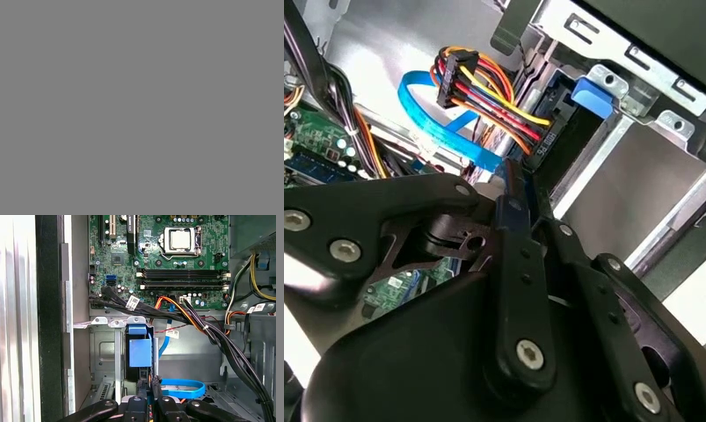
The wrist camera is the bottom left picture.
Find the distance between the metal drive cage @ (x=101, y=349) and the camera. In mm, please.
About 313 millimetres from the camera.
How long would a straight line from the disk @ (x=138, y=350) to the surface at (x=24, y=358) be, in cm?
Approximately 26.6 centimetres.
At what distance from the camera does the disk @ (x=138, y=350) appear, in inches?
Roughly 6.3 inches.
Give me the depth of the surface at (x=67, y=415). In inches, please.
Somewhere near 5.8 inches.
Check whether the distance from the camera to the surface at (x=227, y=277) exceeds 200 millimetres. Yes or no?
yes
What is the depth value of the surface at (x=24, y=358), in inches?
Close to 12.4 inches.
